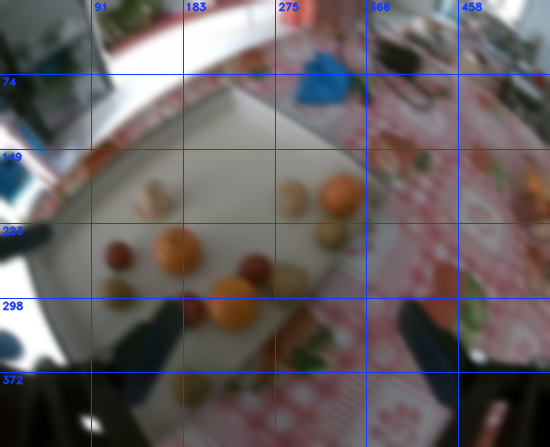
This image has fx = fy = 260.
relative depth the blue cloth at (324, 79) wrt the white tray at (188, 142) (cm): 6.1
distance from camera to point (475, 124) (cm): 32.2
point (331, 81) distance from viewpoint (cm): 31.4
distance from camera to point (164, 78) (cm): 122.6
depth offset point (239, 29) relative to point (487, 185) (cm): 125.9
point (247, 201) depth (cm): 22.7
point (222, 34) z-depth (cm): 144.3
